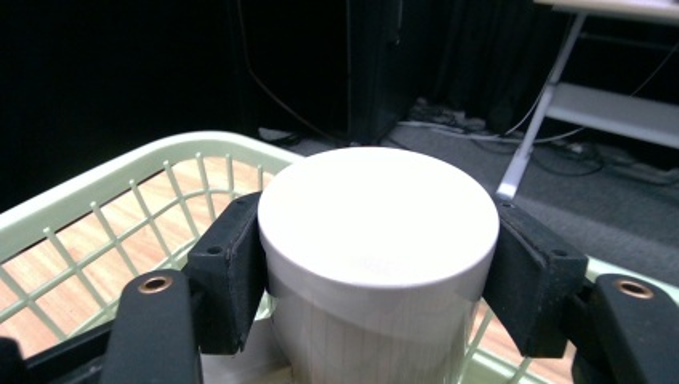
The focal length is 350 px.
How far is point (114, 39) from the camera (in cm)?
96.7
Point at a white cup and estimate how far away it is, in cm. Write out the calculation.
Position in the image: (380, 224)
Endpoints: (268, 265), (489, 265)
Apparent span = 489 - 268 = 221 px
Real span ~ 4.8 cm
Depth = focal length * real span / apparent span = 350 * 4.8 / 221 = 7.6 cm
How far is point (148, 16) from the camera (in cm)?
101.5
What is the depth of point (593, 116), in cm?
139.2
